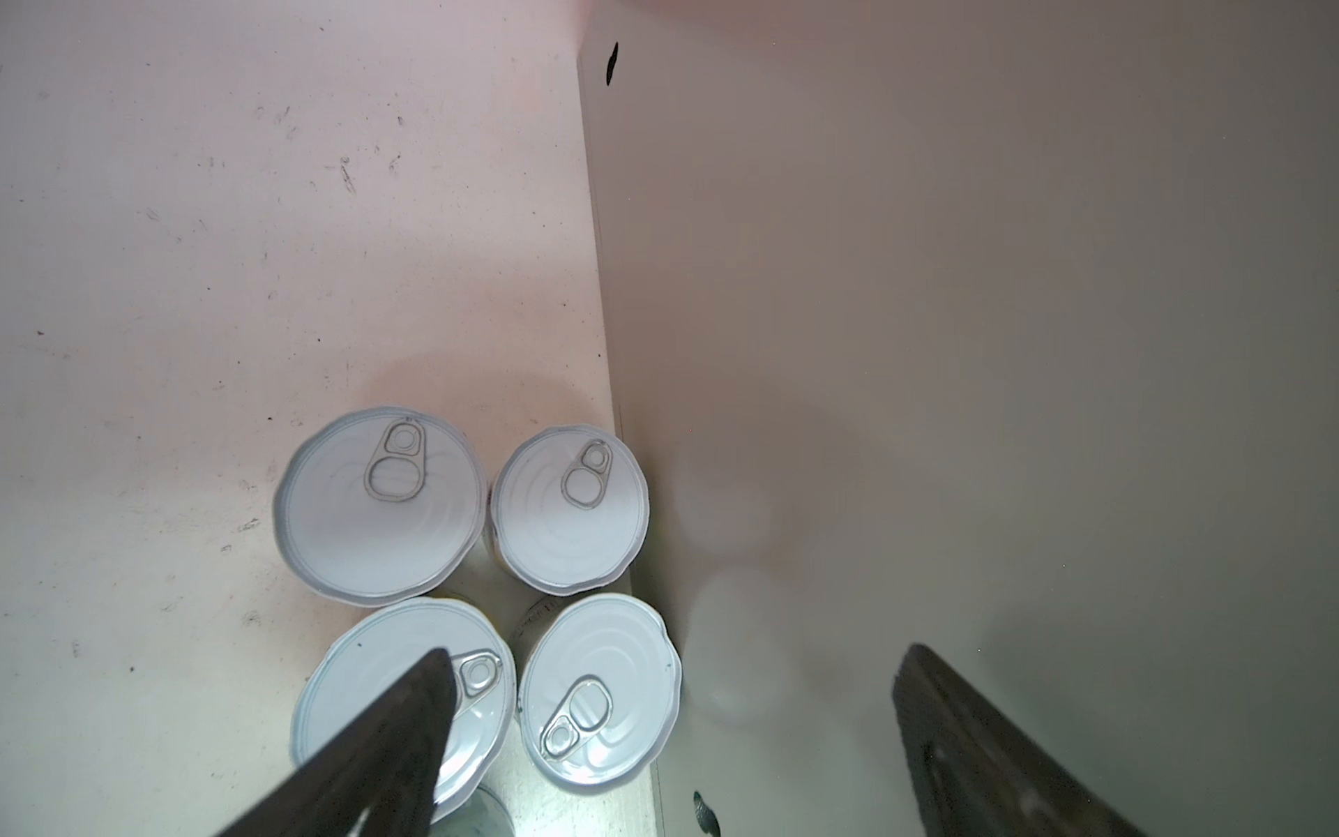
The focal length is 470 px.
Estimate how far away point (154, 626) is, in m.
0.20
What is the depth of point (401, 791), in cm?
7.9
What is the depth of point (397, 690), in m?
0.08
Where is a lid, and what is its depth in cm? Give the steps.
Position in the image: (383, 486)
Edges: (312, 437), (448, 574)
Span in pixels = √((448 − 312)² + (574 − 437)²) = 193 px
Real span ≈ 7.4 cm
Distance from the camera = focal length × real span ÷ span in pixels = 470 × 7.4 ÷ 193 = 18.0 cm
